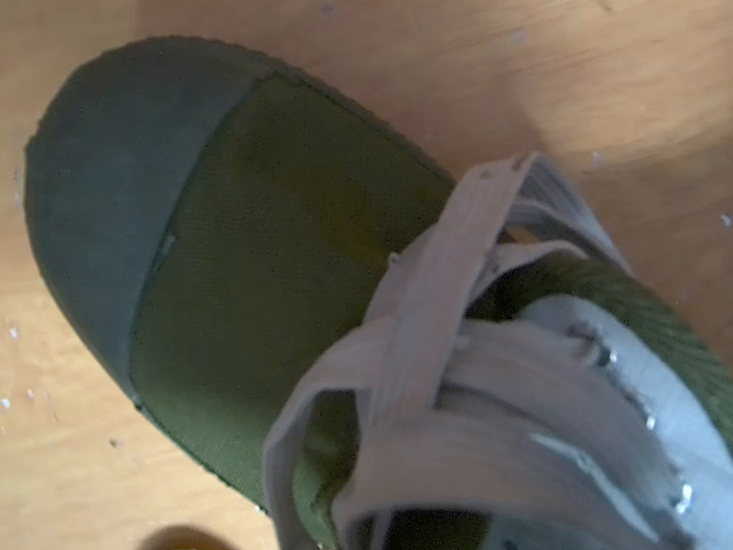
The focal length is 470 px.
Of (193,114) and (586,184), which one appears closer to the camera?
(193,114)

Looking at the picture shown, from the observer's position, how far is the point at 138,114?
11.6cm

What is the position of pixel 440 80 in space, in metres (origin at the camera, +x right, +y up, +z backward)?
(0.023, 0.056, -0.136)

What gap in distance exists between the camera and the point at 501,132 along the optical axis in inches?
5.50

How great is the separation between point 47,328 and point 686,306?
0.21 m

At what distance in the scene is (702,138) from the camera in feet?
0.45

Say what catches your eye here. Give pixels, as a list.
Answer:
- green shoe (279, 245)

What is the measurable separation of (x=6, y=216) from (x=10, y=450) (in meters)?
0.08

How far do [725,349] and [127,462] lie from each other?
21.0cm

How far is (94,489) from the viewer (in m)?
0.18

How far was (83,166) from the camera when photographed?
0.391 ft

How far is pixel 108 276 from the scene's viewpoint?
0.390 feet

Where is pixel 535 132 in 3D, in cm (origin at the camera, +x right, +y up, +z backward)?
(5.2, 4.2, -13.9)

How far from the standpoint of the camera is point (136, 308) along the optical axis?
118mm

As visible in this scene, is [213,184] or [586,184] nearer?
[213,184]

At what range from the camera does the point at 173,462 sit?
17.5 cm

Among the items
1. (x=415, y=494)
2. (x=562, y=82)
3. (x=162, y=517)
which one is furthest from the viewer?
(x=162, y=517)

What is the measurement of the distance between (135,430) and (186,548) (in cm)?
4.8
